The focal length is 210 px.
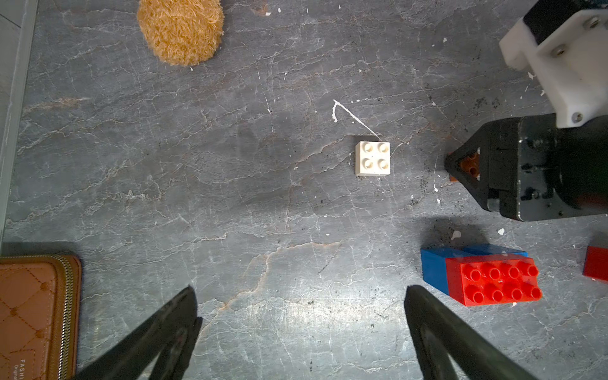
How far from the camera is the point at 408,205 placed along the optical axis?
0.770ft

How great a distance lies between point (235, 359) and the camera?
0.701 ft

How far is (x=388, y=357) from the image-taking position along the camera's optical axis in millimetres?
218

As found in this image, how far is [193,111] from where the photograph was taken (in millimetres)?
238

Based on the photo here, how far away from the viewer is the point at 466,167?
219mm

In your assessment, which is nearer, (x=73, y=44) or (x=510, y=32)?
(x=510, y=32)

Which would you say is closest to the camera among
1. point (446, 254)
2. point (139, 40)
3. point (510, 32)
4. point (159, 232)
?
point (510, 32)

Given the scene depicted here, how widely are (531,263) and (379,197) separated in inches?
5.13

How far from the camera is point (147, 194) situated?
0.227 m

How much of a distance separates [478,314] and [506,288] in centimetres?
7.6

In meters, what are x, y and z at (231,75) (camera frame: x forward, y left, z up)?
(0.243, 0.083, 0.114)

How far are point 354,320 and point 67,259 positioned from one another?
29.0 cm

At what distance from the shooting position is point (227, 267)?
8.75 inches

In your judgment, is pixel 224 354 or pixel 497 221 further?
pixel 497 221

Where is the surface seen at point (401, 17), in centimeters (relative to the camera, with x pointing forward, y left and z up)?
(25.8, -11.9, 18.7)

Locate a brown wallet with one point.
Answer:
(36, 316)

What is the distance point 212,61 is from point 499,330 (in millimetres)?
418

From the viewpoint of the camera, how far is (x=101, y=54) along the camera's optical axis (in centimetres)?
24.1
